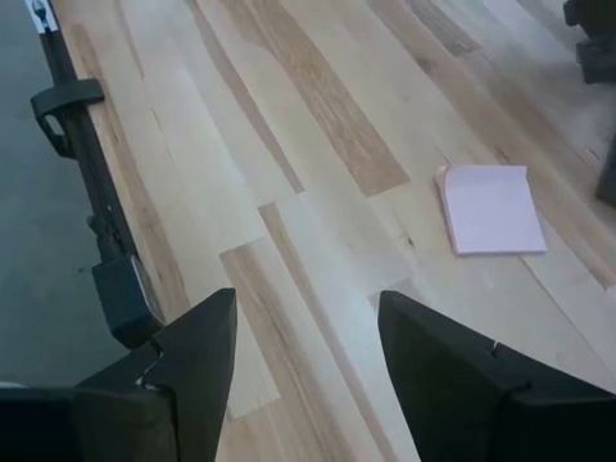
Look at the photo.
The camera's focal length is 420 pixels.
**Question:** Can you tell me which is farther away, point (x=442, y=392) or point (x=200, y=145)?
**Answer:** point (x=200, y=145)

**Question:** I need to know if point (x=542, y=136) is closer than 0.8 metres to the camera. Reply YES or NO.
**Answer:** YES

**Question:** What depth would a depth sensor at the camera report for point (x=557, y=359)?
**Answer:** 0.312 metres

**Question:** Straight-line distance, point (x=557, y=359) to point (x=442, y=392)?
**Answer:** 0.288 metres

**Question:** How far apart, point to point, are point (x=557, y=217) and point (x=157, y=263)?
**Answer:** 0.333 metres

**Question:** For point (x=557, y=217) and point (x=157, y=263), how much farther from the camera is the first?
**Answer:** 0.072 metres

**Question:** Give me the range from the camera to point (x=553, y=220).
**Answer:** 0.370 metres

